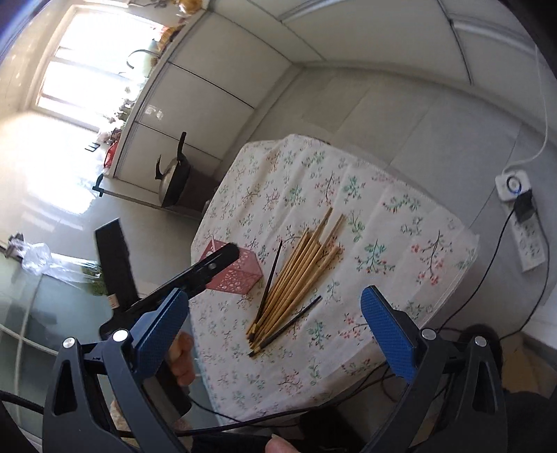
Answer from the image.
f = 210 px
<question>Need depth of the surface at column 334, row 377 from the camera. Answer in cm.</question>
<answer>22.9 centimeters.</answer>
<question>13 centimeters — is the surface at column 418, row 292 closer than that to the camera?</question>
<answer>No.</answer>
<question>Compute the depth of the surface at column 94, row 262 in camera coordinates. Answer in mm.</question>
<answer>431 millimeters.</answer>
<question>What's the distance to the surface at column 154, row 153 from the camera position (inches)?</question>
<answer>44.3 inches.</answer>
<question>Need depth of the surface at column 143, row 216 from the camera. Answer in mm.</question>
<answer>1048 millimeters.</answer>
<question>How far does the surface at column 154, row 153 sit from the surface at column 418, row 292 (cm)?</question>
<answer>141.8 centimeters.</answer>
